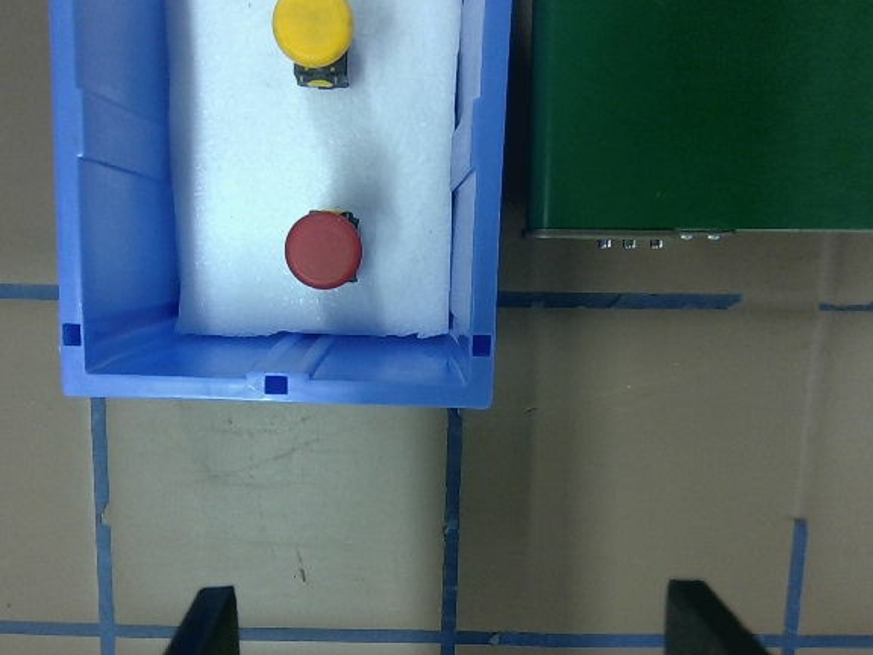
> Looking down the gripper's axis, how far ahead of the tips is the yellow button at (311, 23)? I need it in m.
0.193 m from the fingertips.
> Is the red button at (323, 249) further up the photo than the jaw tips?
Yes.
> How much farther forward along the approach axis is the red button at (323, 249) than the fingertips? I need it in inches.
7.6 in along the approach axis.
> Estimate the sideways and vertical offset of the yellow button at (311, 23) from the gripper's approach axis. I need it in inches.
The gripper should go 2.0 in left and 7.5 in up.
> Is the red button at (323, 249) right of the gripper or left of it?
Easy: left.
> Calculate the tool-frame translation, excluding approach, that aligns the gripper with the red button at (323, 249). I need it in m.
The in-plane displacement from the gripper axis to the red button at (323, 249) amounts to 0.047 m left and 0.085 m up.
